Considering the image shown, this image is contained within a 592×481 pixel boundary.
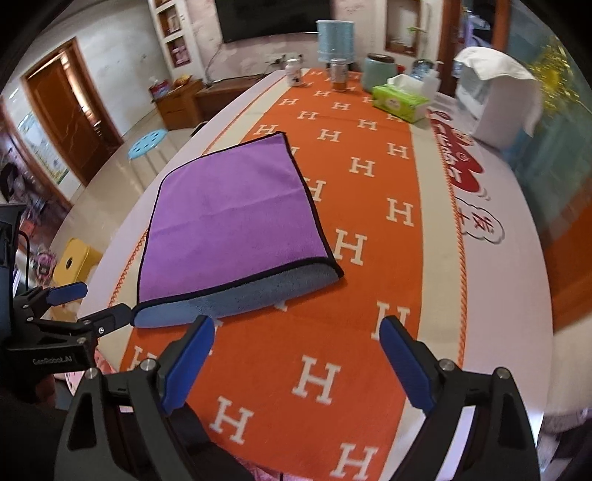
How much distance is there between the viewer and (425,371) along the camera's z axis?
69 mm

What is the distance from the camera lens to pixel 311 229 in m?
0.311

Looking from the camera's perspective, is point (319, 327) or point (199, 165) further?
point (199, 165)

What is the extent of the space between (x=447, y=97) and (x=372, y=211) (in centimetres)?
80.4

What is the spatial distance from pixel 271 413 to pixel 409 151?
51.2 cm

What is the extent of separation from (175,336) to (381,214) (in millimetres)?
339

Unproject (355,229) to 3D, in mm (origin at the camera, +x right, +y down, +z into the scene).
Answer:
(82, -35, 310)

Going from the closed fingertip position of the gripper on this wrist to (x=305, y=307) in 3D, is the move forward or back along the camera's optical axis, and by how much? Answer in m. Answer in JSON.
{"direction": "forward", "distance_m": 0.133}

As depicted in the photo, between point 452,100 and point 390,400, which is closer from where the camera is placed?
point 390,400

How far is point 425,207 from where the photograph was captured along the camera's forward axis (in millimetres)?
322

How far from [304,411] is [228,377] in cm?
9.4

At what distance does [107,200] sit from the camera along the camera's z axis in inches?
64.09

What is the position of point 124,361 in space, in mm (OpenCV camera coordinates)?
(-254, 158, 233)

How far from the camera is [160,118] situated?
240.3 cm

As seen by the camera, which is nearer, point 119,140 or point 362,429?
point 362,429

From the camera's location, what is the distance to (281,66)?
5.429 ft

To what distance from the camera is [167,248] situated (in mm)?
316

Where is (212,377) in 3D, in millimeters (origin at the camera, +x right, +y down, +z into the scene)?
(-99, 145, 226)

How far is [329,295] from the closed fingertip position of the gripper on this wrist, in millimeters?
143

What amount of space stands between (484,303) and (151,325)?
0.465m

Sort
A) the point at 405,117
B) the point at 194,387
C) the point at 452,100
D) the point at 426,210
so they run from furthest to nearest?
the point at 452,100 > the point at 405,117 > the point at 426,210 > the point at 194,387

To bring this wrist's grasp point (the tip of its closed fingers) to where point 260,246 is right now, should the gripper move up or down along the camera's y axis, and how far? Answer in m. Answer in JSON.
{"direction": "up", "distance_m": 0.047}

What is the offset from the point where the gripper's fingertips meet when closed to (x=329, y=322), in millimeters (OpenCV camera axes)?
(36, 42, 122)

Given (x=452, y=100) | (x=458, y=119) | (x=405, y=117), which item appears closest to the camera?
(x=405, y=117)

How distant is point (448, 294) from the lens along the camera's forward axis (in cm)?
25.1

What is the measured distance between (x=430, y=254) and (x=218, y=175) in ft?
1.253

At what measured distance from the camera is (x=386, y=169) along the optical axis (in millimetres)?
370
